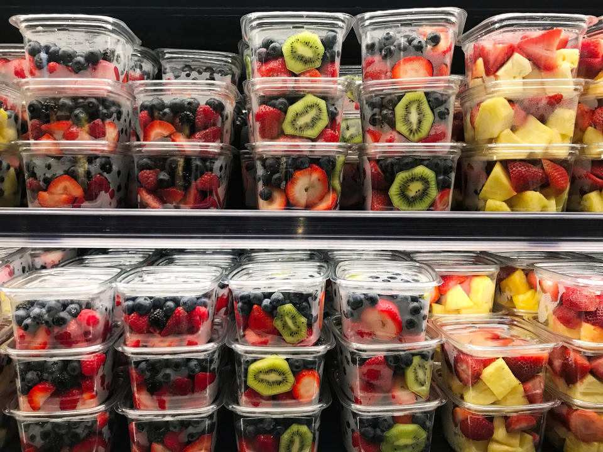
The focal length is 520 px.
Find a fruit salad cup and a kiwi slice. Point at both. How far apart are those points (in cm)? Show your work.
Fruit salad cup: pixel (75, 46), depth ≈ 51.1 cm
Kiwi slice: pixel (414, 116), depth ≈ 51.2 cm
Gap across the image ≈ 34.2 cm
Depth gap = 51.2 - 51.1 = 0.1 cm
Distance = sqrt(gap across the image^2 + depth gap^2) = sqrt(34.2^2 + 0.1^2) = 34.2 cm
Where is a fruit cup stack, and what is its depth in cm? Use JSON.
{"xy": [522, 111], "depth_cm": 50.9}
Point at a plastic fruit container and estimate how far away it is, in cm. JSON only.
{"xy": [523, 46], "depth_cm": 51.3}
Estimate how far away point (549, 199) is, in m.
0.51
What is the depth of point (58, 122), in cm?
50.2
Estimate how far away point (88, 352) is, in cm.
49.8
